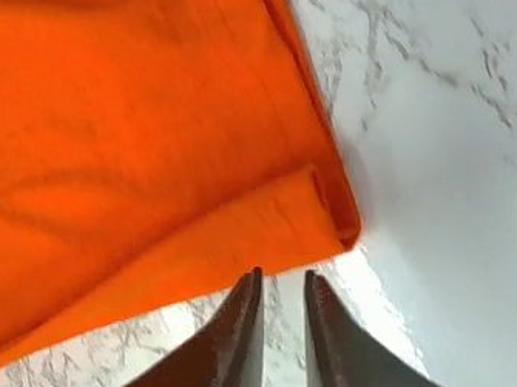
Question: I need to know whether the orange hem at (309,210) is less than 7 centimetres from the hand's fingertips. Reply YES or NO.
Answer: YES

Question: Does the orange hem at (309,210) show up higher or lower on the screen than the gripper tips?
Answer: higher

